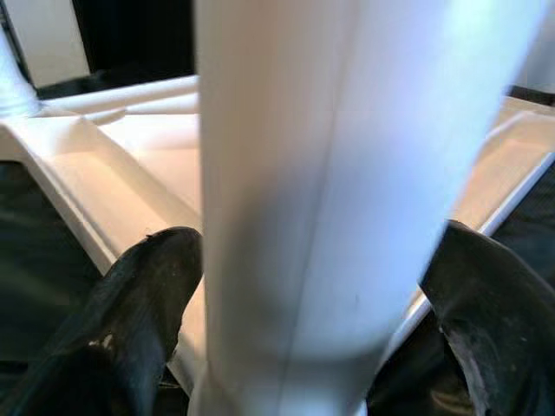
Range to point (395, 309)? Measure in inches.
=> 3.1 inches
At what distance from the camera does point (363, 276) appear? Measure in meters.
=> 0.064 meters
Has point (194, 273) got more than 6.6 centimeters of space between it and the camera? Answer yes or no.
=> yes
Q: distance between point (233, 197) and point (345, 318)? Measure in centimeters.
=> 3.2 centimeters
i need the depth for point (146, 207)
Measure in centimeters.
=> 18.2 centimeters
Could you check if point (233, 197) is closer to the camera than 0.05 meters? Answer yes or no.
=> no
